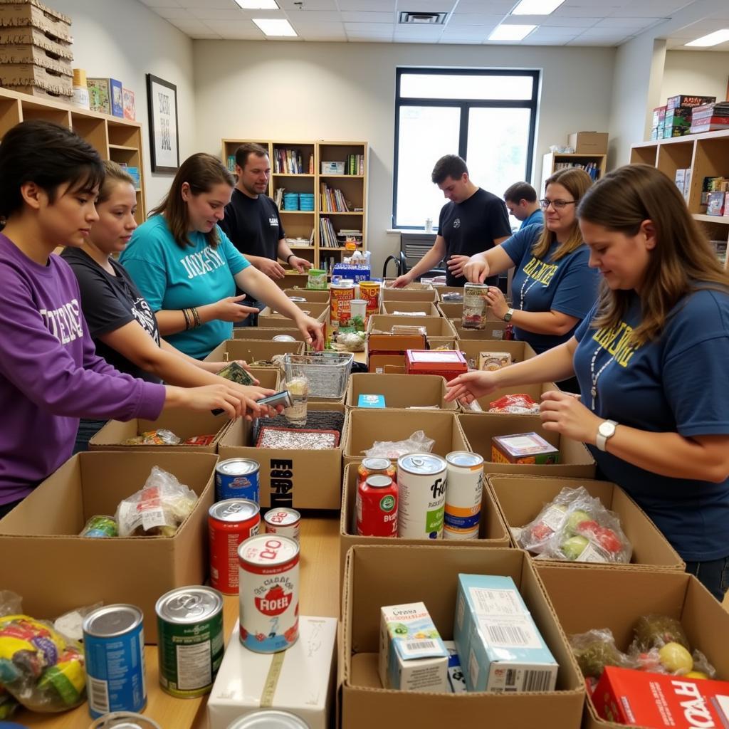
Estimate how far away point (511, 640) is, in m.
0.870
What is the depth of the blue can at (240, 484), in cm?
120.7
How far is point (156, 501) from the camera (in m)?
1.152
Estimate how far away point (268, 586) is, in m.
0.870
